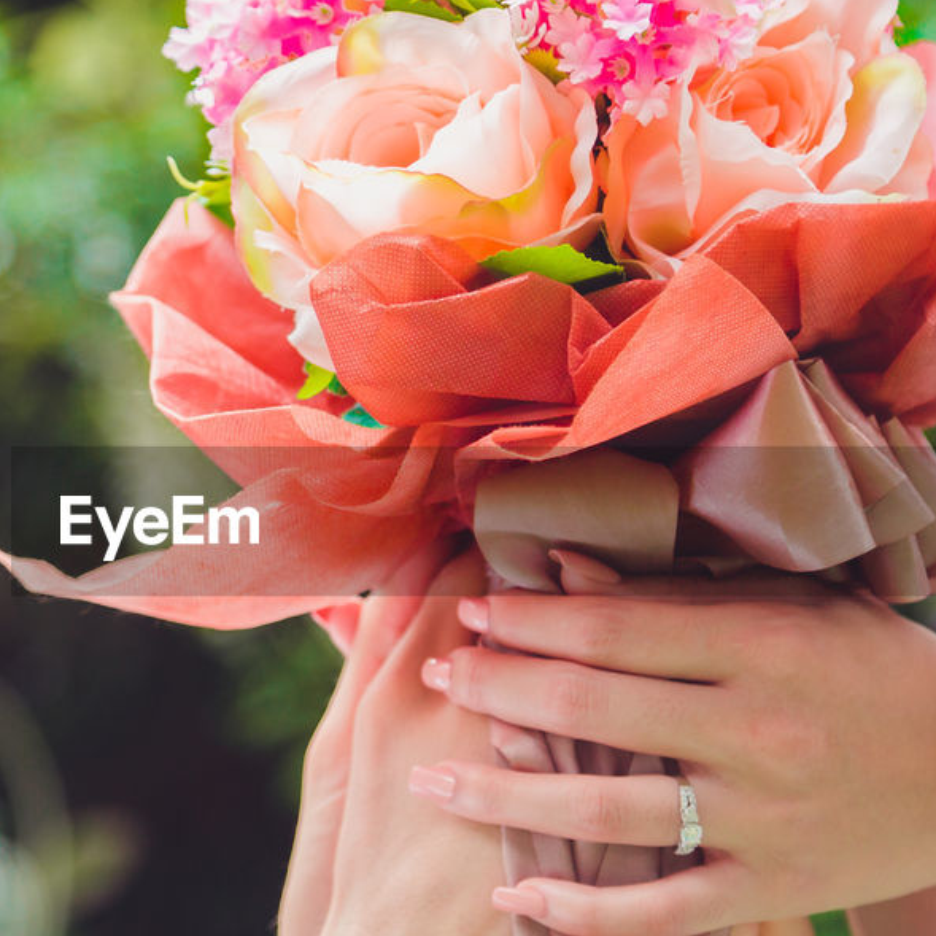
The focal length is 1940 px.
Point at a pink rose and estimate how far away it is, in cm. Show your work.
Location: (406, 153)
Opposite edges: (231, 193), (593, 108)
Size in the image = sqrt((593 - 231)^2 + (193 - 108)^2) = 372 px
True size: about 9.6 cm
Distance = focal length * true size / size in the image = 1940 * 9.6 / 372 = 50.1 cm
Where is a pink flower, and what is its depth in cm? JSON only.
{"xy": [811, 126], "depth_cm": 50.0}
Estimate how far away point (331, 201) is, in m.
0.489
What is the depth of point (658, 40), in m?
0.478
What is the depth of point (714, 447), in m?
0.496
